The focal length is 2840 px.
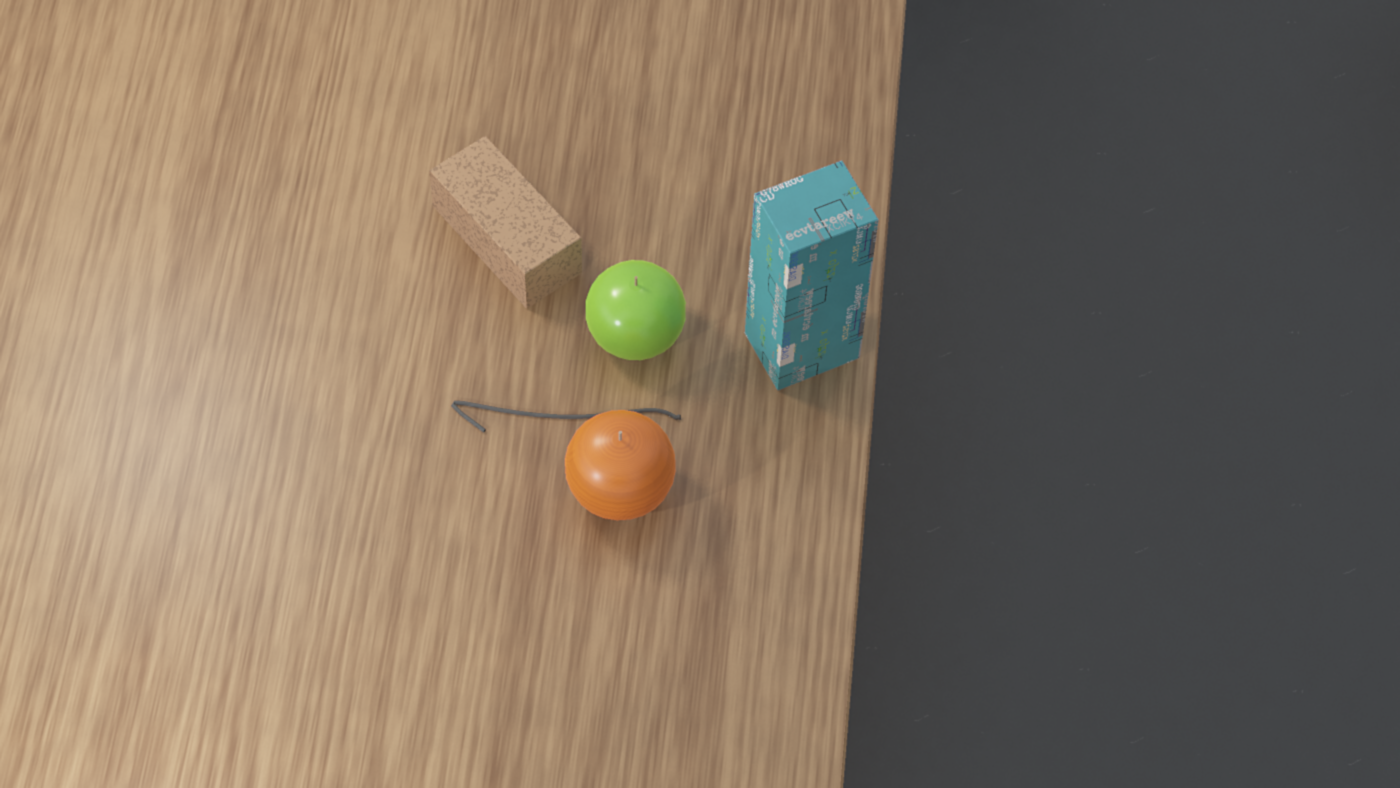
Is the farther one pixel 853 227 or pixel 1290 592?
pixel 1290 592

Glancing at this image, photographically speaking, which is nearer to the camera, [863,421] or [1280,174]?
[863,421]

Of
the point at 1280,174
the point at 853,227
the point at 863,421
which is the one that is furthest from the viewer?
the point at 1280,174

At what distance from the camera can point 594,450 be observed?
211.9cm

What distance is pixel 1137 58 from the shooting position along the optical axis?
10.745ft

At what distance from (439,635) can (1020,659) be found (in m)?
0.919

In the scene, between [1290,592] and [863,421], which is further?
[1290,592]

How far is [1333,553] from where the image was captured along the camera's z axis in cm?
294.4

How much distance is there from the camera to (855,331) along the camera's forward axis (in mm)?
2214

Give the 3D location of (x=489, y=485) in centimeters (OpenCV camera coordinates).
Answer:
(-16.2, 7.1, 218.6)

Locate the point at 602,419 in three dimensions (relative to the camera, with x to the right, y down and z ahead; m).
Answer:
(-0.073, 0.019, 2.136)

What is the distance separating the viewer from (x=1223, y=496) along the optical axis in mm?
2976

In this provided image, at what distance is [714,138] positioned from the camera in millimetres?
2363

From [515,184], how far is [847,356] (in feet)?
0.983

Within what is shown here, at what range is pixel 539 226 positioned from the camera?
2.250 metres

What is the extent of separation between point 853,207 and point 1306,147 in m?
1.267

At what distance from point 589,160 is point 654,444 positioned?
12.81 inches

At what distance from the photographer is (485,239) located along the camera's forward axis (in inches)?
88.90

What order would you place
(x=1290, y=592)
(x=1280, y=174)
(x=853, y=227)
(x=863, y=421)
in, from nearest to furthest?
(x=853, y=227)
(x=863, y=421)
(x=1290, y=592)
(x=1280, y=174)

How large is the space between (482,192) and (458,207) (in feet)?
0.075

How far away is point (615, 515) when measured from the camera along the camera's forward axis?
213.5 centimetres

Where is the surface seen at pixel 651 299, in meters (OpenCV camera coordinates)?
(-0.038, -0.073, 2.194)

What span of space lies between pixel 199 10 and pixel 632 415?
581 millimetres
